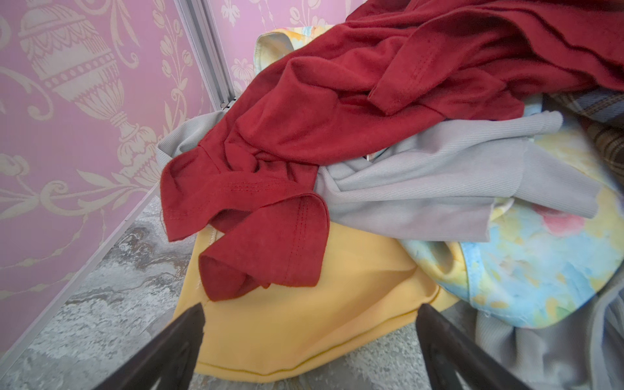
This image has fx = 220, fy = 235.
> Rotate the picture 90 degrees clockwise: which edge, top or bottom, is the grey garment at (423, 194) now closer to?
bottom
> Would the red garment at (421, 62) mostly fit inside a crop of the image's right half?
yes
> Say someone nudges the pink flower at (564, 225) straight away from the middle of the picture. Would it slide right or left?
right
